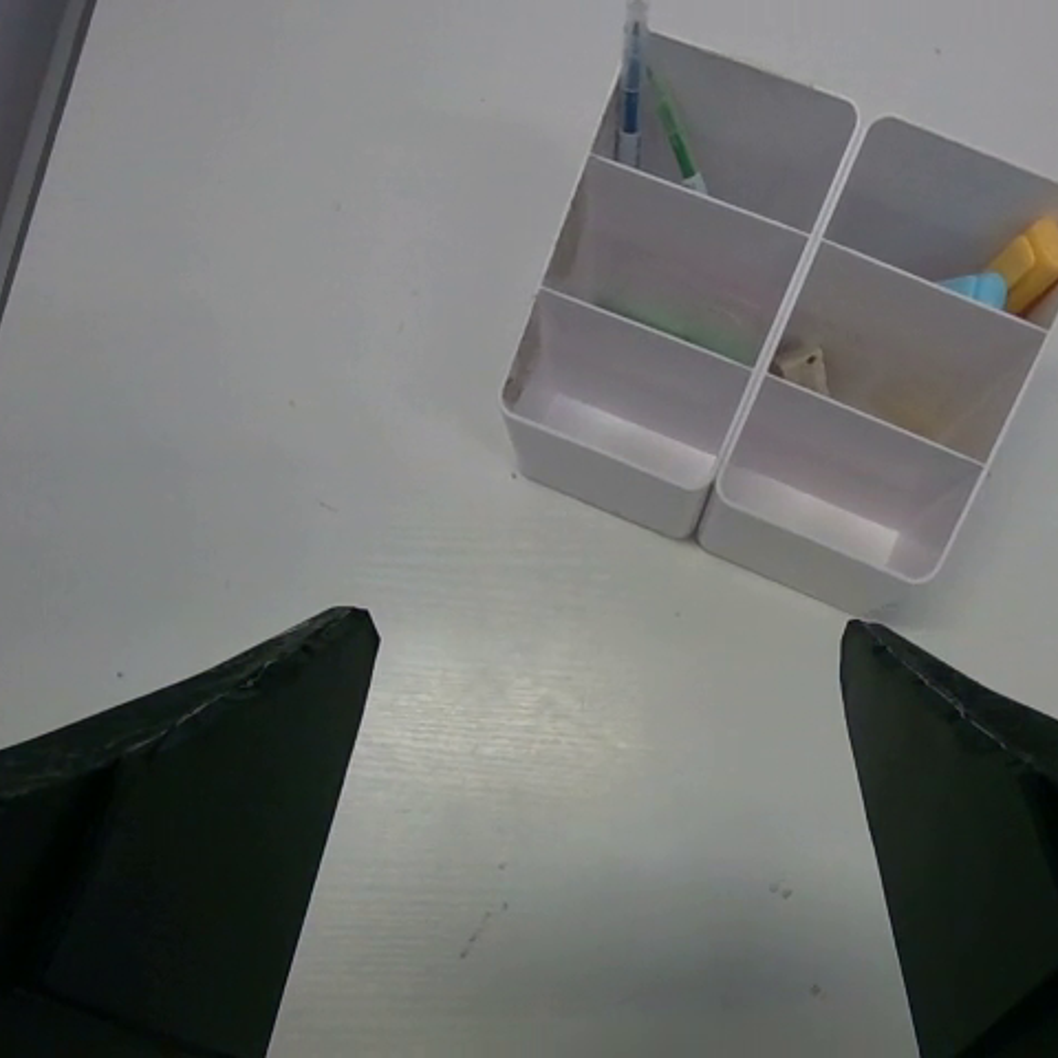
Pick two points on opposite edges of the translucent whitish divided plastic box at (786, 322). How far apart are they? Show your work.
True size ≈ 17.7 cm
Endpoints: (698, 534), (870, 124)
Size in the image = √((870 - 698)² + (534 - 124)²) = 445 px
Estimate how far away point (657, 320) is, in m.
0.427
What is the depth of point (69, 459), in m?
0.408
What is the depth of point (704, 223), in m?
0.343
